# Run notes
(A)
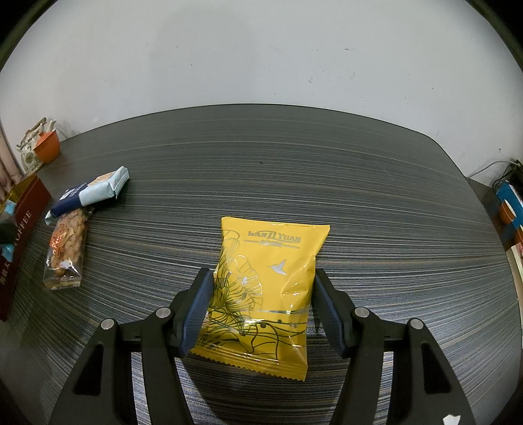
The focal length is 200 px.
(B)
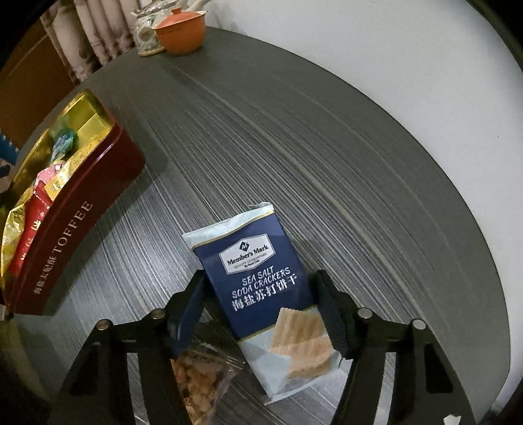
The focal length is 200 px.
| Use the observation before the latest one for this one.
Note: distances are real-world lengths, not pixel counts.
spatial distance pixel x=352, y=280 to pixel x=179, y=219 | 13.9 centimetres. |
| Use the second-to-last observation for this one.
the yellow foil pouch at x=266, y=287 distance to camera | 9.8 centimetres. |
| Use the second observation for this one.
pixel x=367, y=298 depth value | 12.7 centimetres. |
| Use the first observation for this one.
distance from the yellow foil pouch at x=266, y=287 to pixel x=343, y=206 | 10.8 centimetres. |
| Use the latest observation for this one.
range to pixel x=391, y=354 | 11.0 centimetres. |
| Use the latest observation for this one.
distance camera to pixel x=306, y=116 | 18.0 centimetres. |
